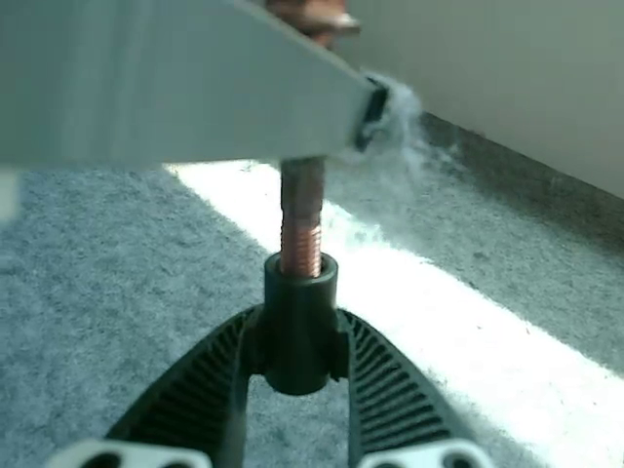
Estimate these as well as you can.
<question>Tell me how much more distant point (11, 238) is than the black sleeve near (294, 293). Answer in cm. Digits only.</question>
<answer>15.9</answer>
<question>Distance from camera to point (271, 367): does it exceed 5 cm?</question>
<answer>yes</answer>
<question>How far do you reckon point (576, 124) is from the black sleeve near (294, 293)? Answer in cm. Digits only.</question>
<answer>38.5</answer>
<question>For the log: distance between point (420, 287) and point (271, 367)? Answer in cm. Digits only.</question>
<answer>18.1</answer>
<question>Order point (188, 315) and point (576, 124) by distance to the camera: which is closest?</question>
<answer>point (188, 315)</answer>
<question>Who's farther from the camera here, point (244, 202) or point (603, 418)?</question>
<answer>point (244, 202)</answer>
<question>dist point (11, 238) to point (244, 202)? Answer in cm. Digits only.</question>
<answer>14.2</answer>
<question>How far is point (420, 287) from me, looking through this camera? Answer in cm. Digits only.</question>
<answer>27.7</answer>
